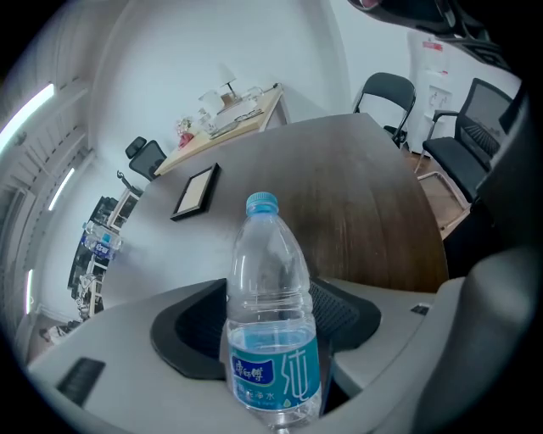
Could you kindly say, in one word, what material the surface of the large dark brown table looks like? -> Wood
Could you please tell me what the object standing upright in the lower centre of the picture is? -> It is a clear plastic water bottle with a blue cap.
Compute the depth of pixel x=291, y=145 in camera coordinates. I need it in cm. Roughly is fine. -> Approximately 25 centimetres.
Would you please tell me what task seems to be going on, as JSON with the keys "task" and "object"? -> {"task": "gripping or reaching for an object", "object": "plastic water bottle"}
